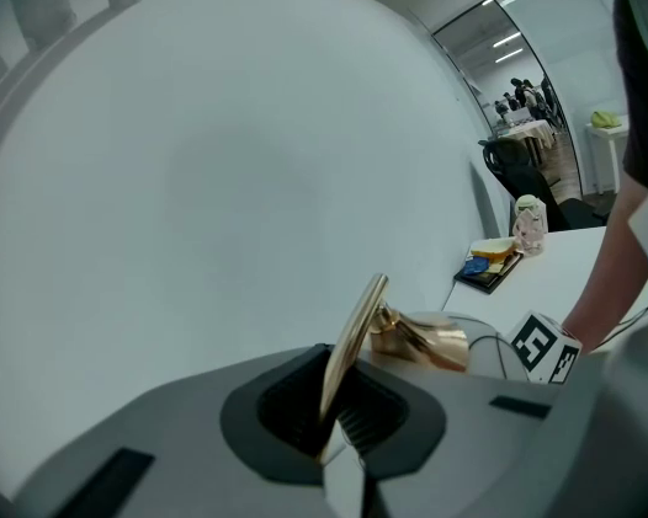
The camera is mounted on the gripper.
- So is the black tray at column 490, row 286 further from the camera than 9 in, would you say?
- Yes.
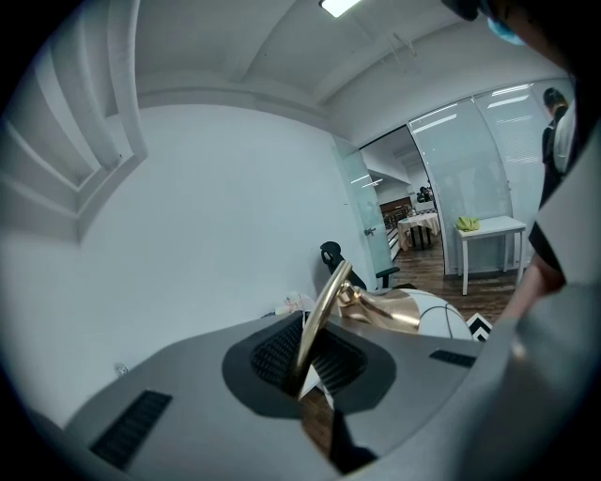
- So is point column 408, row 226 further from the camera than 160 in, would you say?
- No.
